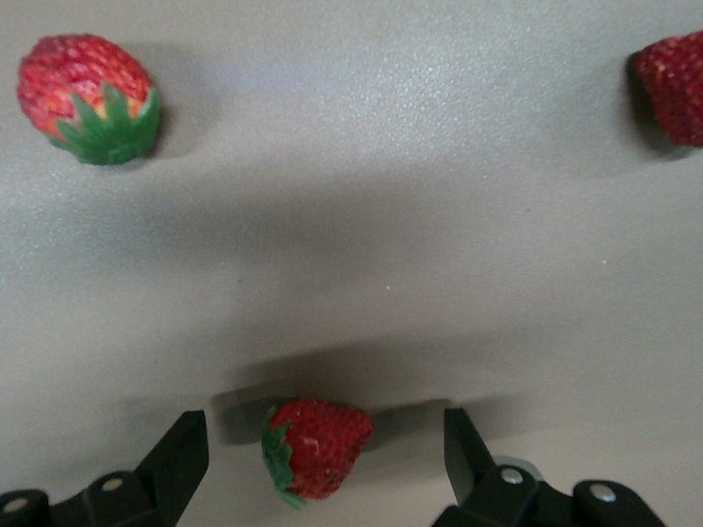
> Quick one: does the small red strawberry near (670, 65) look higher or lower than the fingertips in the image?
Higher
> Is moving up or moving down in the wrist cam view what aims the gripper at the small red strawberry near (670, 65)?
Up
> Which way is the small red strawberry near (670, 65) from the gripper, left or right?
Right
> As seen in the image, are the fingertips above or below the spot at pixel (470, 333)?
Below
